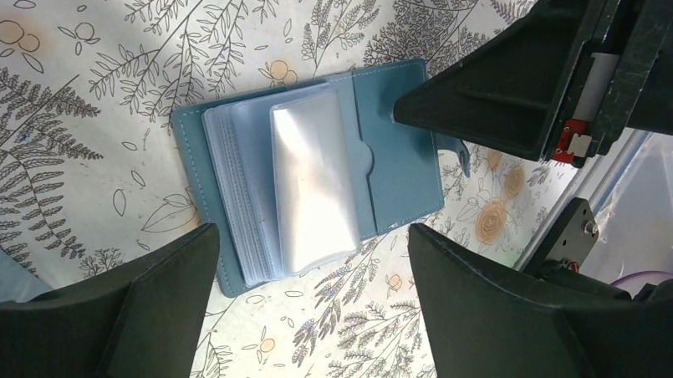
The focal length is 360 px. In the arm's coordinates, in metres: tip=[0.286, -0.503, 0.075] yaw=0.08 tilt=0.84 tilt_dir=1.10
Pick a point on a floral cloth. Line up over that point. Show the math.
Floral cloth: at (98, 51)
Going straight down, the gripper lands at: (277, 206)
Offset right in the picture ≈ -0.073 m
Offset up in the picture ≈ 0.071 m
Picture right, in the arm's axes = (cos(yaw), sin(yaw)) = (cos(0.08), sin(0.08)) = (0.997, 0.080)
Picture up, in the arm's axes = (-sin(yaw), cos(yaw)) = (-0.080, 0.997)
Move = offset right * picture right + offset up * picture up = -0.073 * (0.997, 0.080) + 0.071 * (-0.080, 0.997) = (-0.078, 0.065) m
New position = tip + move = (0.286, -0.503) + (-0.078, 0.065) = (0.208, -0.438) m
Length of the move = sqrt((-0.078)^2 + 0.065^2) = 0.102 m
Lined up to begin with (within 0.02 m)? 0.102 >= 0.02, so no
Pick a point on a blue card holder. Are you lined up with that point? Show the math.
Blue card holder: at (390, 150)
Going straight down, the gripper lands at: (277, 206)
Offset right in the picture ≈ 0.082 m
Offset up in the picture ≈ 0.024 m
Picture right, in the arm's axes = (cos(yaw), sin(yaw)) = (cos(0.08), sin(0.08)) = (0.997, 0.080)
Picture up, in the arm's axes = (-sin(yaw), cos(yaw)) = (-0.080, 0.997)
Move = offset right * picture right + offset up * picture up = 0.082 * (0.997, 0.080) + 0.024 * (-0.080, 0.997) = (0.080, 0.030) m
New position = tip + move = (0.286, -0.503) + (0.080, 0.030) = (0.366, -0.473) m
Length of the move = sqrt(0.080^2 + 0.030^2) = 0.085 m
Lined up (within 0.02 m)? 0.085 >= 0.02, so no
